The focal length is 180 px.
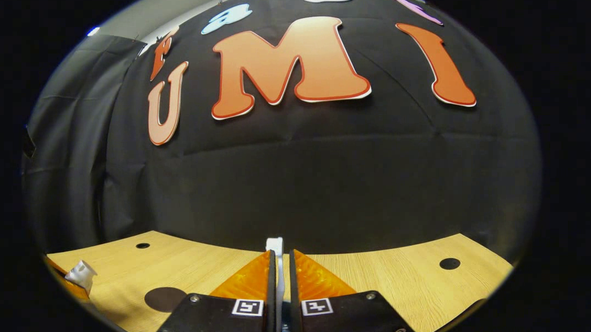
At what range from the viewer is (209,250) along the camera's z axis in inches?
16.48

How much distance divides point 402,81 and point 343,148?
8.86 inches

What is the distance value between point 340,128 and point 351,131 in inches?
0.90

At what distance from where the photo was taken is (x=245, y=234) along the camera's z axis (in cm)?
43.1

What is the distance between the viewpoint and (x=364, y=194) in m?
0.343

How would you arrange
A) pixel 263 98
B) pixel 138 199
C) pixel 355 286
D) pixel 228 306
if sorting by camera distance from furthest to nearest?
pixel 138 199 → pixel 263 98 → pixel 355 286 → pixel 228 306

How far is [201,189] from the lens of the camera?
457mm

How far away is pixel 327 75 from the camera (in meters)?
0.322

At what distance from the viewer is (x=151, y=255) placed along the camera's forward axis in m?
0.326

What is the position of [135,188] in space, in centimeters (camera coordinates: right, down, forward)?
(-76.5, 10.5, 57.9)

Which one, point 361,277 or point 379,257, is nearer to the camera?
point 361,277

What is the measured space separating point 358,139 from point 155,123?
0.713 m

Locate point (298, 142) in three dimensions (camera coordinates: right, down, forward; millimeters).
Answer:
(7, -56, 364)

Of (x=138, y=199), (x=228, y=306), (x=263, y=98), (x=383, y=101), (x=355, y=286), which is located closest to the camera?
(x=228, y=306)

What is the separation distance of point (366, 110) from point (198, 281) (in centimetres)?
52.4

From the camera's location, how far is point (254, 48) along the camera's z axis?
1.155 feet

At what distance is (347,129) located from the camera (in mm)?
335

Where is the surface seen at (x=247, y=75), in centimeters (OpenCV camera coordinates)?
(-11.2, -25.8, 36.9)

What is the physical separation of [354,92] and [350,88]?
11 millimetres

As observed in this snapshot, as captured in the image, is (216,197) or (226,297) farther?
(216,197)

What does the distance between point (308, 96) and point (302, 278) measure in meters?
0.352

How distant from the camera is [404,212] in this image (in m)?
0.323

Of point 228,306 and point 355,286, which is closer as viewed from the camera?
point 228,306
